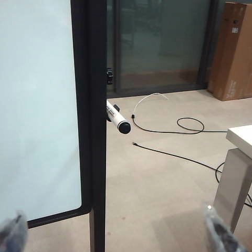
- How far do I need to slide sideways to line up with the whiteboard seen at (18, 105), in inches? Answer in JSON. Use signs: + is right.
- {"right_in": -5.2}
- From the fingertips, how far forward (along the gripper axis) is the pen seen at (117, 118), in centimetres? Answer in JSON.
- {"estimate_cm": 19.3}
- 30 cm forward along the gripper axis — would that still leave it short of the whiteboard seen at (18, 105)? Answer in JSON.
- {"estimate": false}
